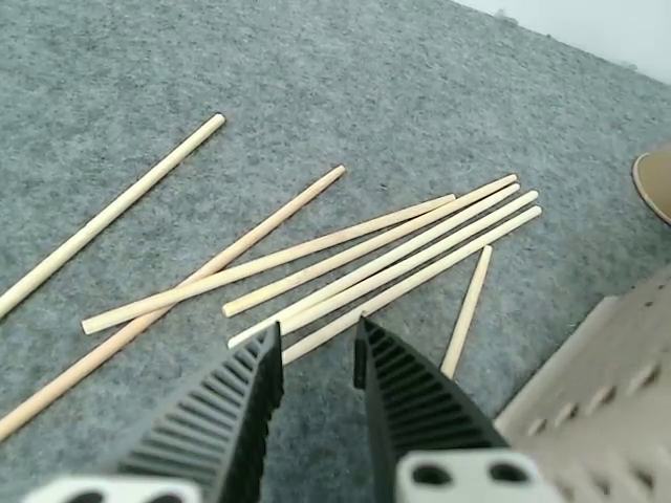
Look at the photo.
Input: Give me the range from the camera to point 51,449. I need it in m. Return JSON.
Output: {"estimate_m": 0.137}
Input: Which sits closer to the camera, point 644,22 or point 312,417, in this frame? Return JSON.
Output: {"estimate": "point 312,417"}
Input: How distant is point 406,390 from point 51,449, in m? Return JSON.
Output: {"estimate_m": 0.104}
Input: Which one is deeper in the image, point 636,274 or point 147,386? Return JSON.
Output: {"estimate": "point 636,274"}
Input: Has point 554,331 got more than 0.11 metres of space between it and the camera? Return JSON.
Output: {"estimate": true}
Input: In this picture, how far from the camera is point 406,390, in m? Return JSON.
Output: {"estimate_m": 0.107}
